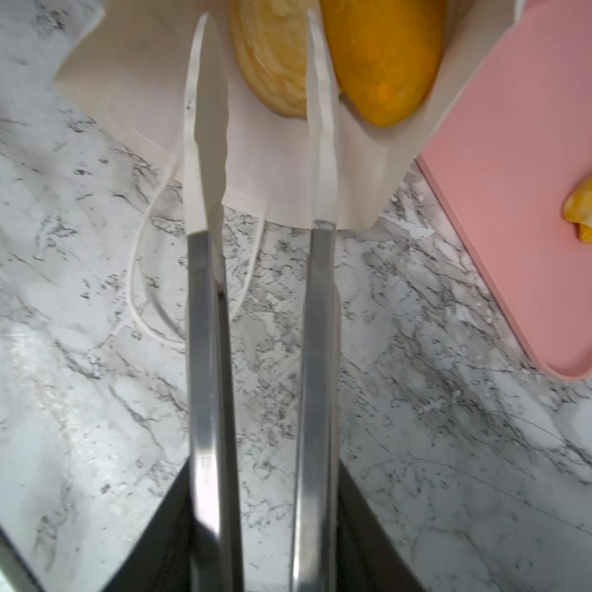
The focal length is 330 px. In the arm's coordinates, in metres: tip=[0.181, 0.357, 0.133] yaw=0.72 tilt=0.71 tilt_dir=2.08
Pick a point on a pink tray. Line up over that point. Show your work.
Pink tray: at (569, 73)
Spot straight below the gripper: (263, 475)
Error right in the image ≈ 0.307 m
Error up in the image ≈ 0.275 m
Image right, in the arm's axes = (cos(yaw), sin(yaw)) = (cos(0.72), sin(0.72)) = (0.752, 0.659)
Image up, in the arm's axes = (-sin(yaw), cos(yaw)) = (-0.659, 0.752)
Move = error right * image right + error up * image up = 0.307 * (0.752, 0.659) + 0.275 * (-0.659, 0.752) = (0.050, 0.409) m
Goal = tip + move = (0.181, 0.357) + (0.050, 0.409) = (0.231, 0.766) m
Distance to move = sqrt(0.050^2 + 0.409^2) = 0.412 m
Lined up to begin with (within 0.02 m)? 0.412 >= 0.02, so no
